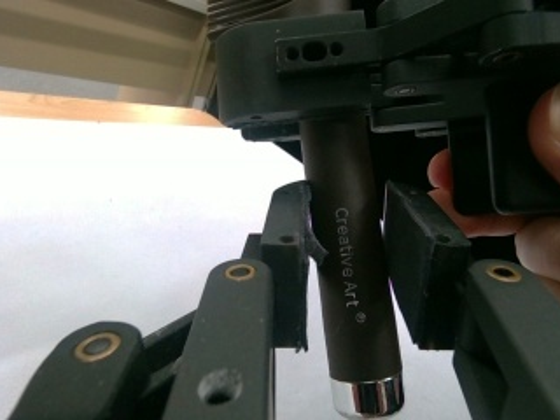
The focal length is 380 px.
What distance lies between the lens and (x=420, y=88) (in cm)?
8.6

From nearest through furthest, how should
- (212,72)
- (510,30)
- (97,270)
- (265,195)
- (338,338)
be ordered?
(510,30) → (338,338) → (97,270) → (265,195) → (212,72)

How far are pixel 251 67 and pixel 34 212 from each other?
19.8cm

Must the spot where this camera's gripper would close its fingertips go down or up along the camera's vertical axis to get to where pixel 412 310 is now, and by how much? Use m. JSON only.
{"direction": "down", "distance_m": 0.020}

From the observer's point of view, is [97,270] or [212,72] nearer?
[97,270]

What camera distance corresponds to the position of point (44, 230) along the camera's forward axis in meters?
0.216

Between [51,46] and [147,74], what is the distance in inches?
13.03

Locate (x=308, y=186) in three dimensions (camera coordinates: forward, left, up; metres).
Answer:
(0.101, -0.008, 0.006)

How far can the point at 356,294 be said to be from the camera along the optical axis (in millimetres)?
89

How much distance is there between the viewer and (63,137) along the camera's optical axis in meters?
0.308

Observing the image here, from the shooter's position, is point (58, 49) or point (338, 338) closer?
point (338, 338)

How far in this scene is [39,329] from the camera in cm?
16.5

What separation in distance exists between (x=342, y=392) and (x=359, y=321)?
0.019 metres

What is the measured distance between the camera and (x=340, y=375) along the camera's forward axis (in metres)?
0.091

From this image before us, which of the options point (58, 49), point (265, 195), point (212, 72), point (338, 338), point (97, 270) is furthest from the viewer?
point (212, 72)

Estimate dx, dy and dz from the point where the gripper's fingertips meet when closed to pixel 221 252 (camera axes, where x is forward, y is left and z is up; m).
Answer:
(0.143, 0.056, -0.026)

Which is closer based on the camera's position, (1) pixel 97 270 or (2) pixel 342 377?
(2) pixel 342 377

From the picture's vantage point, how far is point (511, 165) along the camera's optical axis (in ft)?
0.300

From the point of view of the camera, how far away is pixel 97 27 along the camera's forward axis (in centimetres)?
137.5

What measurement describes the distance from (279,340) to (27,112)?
38.1 cm

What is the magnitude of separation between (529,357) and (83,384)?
0.195ft

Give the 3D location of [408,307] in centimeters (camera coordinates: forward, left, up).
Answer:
(8.2, -2.9, -2.1)

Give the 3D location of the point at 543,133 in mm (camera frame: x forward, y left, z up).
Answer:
(77, -56, 16)

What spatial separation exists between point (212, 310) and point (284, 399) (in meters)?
0.135

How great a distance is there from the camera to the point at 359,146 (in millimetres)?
96

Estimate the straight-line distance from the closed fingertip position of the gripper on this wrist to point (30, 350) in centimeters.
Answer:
13.6

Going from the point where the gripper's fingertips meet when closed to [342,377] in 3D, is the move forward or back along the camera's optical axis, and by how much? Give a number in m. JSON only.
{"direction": "back", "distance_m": 0.020}
